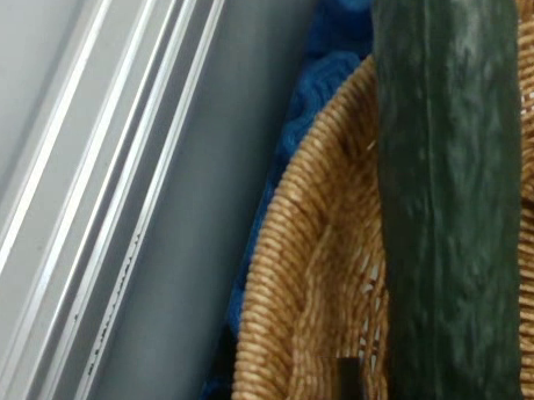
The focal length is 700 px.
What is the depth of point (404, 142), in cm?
19.0
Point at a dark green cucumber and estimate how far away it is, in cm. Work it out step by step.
Pixel: (446, 40)
Edge pixels: (384, 244), (516, 240)
Size in pixels = √((516 − 384)² + (244 − 240)²) = 132 px
Real size ≈ 3.6 cm
Depth = focal length × real size ÷ size in pixels = 700 × 3.6 ÷ 132 = 19.1 cm
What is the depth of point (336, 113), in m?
0.225
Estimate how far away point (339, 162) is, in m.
0.226
